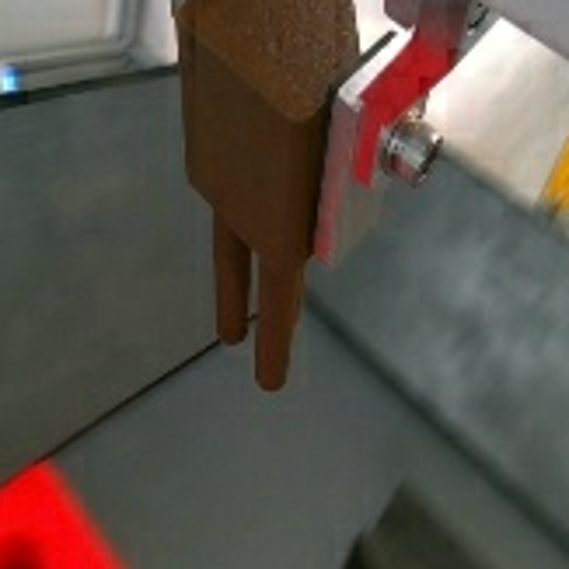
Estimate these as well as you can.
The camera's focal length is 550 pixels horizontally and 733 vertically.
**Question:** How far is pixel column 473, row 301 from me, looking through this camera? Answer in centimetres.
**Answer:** 60.7

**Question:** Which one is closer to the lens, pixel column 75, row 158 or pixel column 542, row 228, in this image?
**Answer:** pixel column 75, row 158

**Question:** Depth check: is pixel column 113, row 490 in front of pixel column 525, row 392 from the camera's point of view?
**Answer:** Yes.

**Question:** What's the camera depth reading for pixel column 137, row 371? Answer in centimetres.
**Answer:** 48.9

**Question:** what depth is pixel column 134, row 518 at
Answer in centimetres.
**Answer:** 41.9

